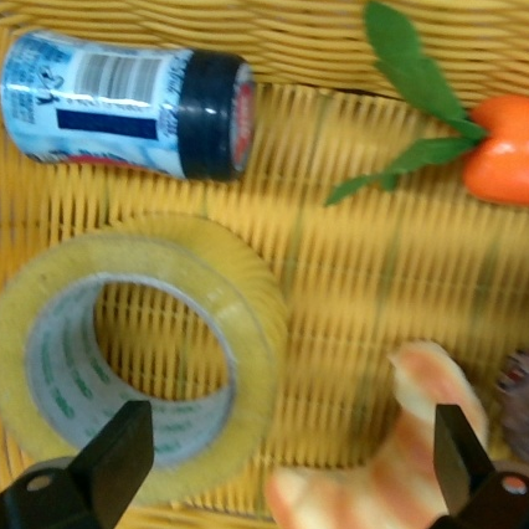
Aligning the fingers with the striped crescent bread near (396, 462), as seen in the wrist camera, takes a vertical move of four centimetres down.
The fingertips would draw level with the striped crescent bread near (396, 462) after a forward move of four centimetres.
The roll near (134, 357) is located eleven centimetres from the end effector's fingertips.
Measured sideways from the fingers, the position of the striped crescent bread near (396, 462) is four centimetres to the right.
